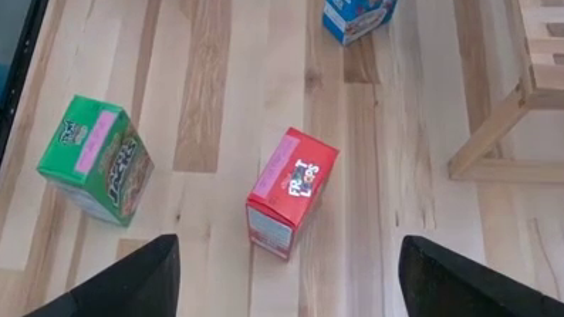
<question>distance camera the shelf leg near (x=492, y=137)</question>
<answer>407 millimetres</answer>
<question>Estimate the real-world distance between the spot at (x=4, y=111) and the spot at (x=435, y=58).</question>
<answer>495 millimetres</answer>
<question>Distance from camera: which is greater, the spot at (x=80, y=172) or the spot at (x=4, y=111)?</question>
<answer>The spot at (x=4, y=111)</answer>
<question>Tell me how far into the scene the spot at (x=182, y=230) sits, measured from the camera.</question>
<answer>445 millimetres</answer>
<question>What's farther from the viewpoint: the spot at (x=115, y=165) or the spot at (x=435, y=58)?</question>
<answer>The spot at (x=435, y=58)</answer>
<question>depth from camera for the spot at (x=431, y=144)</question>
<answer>498 millimetres</answer>
